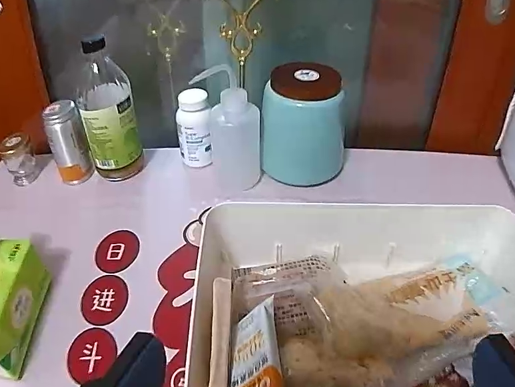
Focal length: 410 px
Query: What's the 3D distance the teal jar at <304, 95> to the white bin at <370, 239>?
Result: Around 182 mm.
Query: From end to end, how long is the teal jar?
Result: Probably 156 mm.
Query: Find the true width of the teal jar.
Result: 98 mm, roughly.
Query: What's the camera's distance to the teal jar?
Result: Depth: 456 mm.
